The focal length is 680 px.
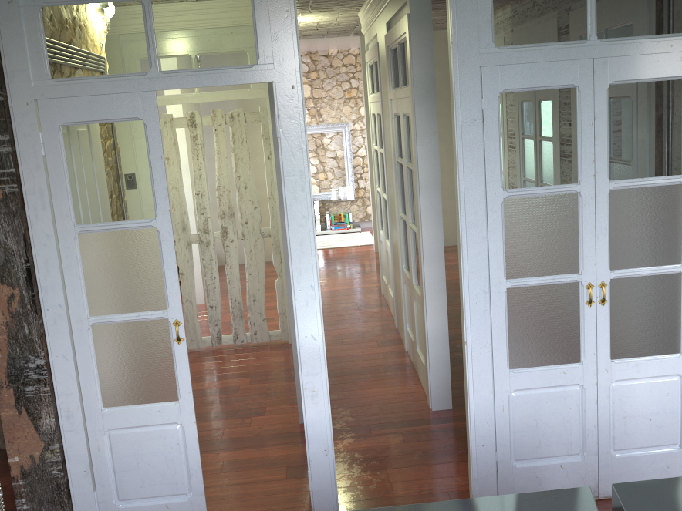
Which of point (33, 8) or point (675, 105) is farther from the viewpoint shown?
point (675, 105)

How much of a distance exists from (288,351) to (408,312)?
116 centimetres

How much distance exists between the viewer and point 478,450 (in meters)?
3.39

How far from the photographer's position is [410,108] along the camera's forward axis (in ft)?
14.2

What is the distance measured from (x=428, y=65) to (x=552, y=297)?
5.58ft

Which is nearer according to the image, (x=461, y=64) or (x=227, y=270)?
(x=461, y=64)

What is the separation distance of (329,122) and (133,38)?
8.49m

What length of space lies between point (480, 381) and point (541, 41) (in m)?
1.61

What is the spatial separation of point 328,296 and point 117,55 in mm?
4938

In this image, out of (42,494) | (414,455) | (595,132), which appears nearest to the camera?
(595,132)

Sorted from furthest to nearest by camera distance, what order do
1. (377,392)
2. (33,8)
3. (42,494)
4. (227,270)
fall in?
(227,270) → (377,392) → (42,494) → (33,8)

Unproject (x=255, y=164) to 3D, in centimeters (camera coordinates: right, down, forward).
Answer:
(-117, -125, 937)

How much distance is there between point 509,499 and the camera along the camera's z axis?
2413mm

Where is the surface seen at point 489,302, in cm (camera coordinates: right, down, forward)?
(71, 22, 327)

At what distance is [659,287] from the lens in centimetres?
329

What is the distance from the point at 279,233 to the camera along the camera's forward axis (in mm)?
5965

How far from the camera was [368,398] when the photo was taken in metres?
4.90

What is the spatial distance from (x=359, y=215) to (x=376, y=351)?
601 cm

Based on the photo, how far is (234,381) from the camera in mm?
5421

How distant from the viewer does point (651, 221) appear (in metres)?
3.22

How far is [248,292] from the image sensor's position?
612 cm

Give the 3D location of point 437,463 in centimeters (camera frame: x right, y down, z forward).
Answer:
(56, 119, 396)

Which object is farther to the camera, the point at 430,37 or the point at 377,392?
the point at 377,392
